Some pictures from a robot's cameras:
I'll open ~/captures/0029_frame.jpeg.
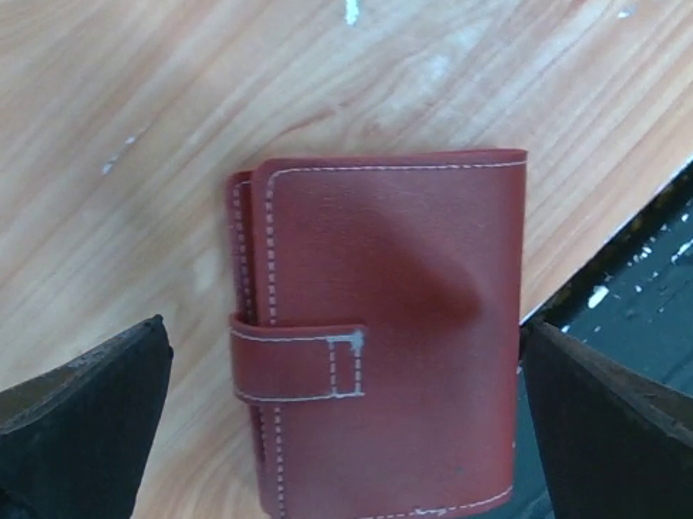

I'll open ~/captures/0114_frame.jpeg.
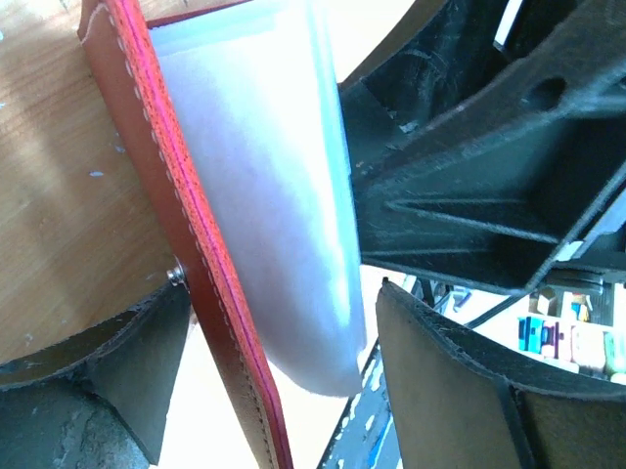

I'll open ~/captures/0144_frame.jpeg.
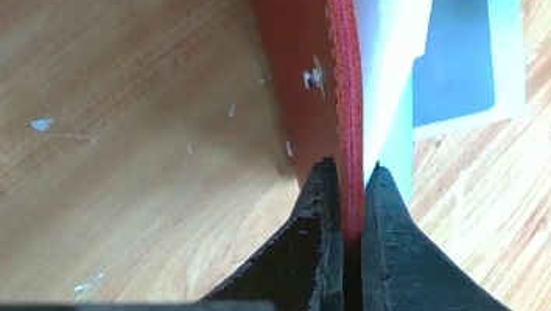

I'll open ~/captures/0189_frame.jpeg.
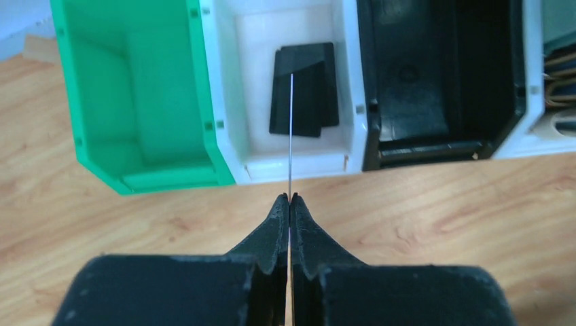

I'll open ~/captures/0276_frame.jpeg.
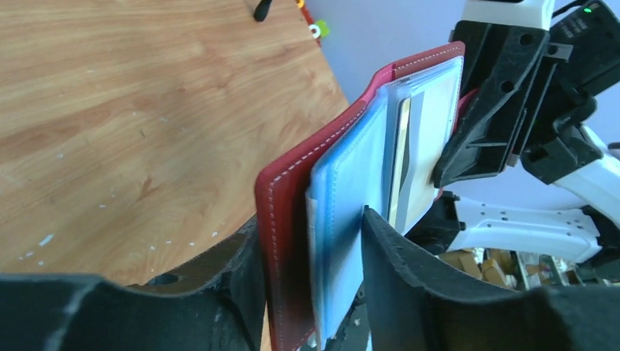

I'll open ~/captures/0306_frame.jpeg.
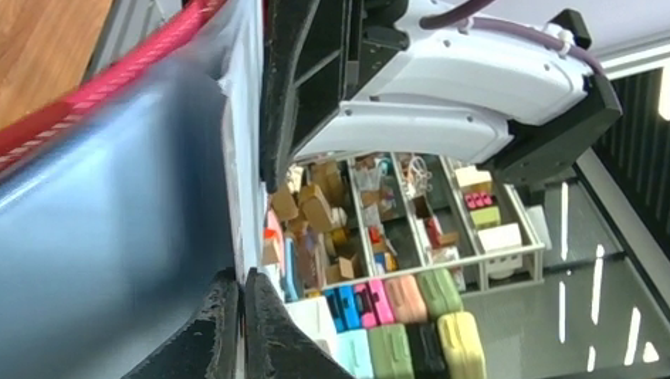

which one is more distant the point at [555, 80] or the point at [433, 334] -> the point at [433, 334]
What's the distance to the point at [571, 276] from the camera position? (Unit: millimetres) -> about 4953 mm
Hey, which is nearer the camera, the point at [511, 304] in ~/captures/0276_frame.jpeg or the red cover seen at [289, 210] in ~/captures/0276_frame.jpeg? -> the point at [511, 304] in ~/captures/0276_frame.jpeg
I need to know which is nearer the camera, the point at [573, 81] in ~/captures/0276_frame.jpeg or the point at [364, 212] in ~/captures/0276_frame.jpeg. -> the point at [364, 212] in ~/captures/0276_frame.jpeg
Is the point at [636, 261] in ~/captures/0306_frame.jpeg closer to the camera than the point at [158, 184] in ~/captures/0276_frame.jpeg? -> no
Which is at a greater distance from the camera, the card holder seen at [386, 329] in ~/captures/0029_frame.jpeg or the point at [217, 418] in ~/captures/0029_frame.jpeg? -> the point at [217, 418] in ~/captures/0029_frame.jpeg
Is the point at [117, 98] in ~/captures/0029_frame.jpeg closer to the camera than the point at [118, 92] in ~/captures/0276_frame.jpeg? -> yes
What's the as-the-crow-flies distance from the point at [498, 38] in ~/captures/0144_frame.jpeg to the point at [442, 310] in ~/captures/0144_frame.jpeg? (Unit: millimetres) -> about 117 mm
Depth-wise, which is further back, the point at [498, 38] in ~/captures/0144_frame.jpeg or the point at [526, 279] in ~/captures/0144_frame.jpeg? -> the point at [526, 279] in ~/captures/0144_frame.jpeg
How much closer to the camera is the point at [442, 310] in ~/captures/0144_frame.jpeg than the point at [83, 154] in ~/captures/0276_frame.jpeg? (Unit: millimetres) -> 159 mm
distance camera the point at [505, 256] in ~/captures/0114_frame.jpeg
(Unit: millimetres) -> about 140 mm
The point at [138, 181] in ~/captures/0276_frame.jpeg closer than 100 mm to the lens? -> no
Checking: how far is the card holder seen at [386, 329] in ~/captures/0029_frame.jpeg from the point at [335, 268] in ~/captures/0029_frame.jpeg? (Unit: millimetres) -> about 20 mm
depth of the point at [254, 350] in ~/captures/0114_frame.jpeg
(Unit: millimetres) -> about 98 mm
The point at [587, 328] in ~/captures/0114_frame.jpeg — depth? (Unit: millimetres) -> about 3978 mm
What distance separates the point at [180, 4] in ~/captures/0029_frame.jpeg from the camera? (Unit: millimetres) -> about 154 mm
